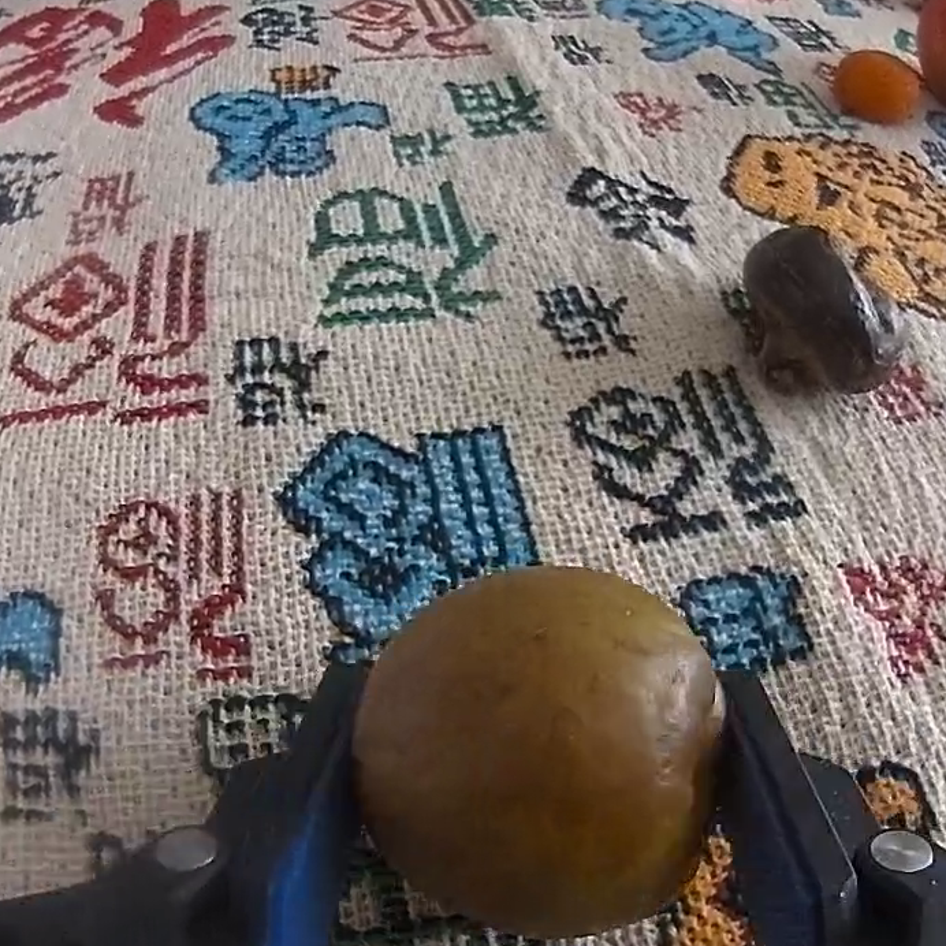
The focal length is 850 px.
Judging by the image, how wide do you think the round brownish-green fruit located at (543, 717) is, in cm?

4.3cm

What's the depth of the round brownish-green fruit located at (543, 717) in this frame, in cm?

8.9cm

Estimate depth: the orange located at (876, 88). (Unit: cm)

25.9cm

